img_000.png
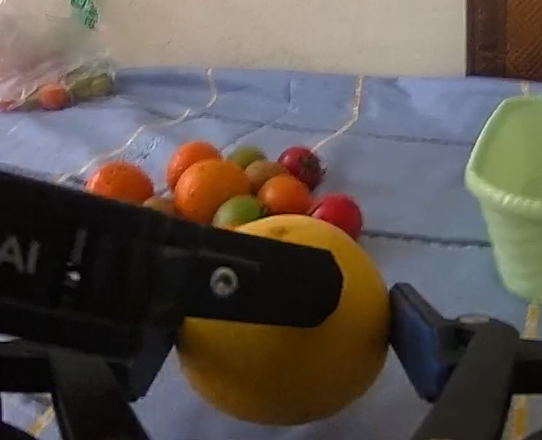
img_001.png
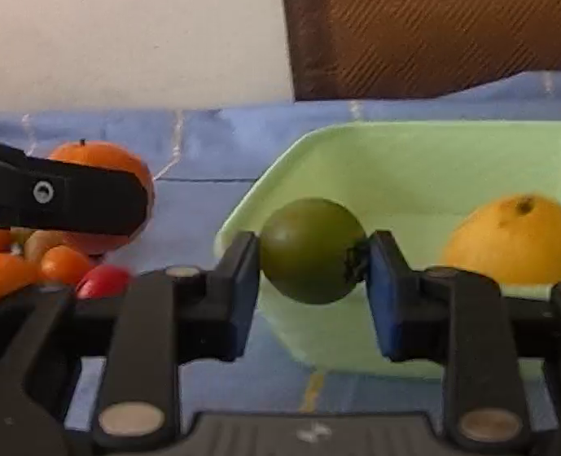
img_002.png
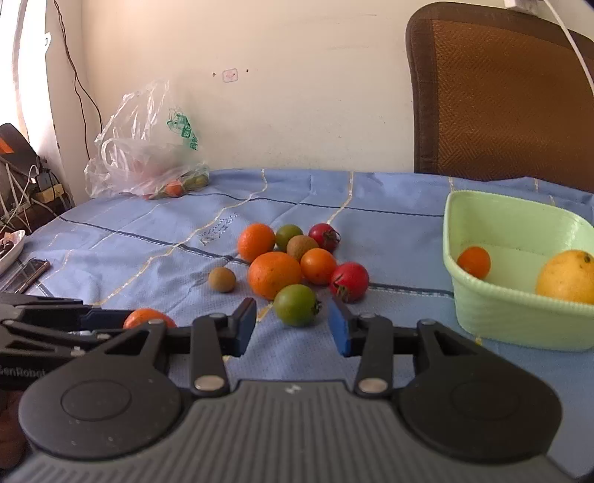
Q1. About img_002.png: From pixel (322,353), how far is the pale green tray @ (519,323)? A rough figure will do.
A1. I get 126 mm.

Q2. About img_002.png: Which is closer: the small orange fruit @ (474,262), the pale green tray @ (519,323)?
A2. The pale green tray is closer to the camera.

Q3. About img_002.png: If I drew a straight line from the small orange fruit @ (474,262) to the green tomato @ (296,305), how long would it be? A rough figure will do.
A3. Somewhere around 139 mm.

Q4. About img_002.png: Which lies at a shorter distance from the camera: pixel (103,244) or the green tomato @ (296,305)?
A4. The green tomato @ (296,305) is nearer.

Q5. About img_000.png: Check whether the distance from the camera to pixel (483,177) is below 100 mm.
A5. No.

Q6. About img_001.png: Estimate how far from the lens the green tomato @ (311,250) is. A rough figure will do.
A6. The camera is 137 mm from the green tomato @ (311,250).

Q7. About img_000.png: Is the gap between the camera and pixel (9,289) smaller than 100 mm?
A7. Yes.

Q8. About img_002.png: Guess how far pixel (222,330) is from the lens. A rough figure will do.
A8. I'd say 93 mm.

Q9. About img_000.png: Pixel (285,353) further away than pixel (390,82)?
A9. No.

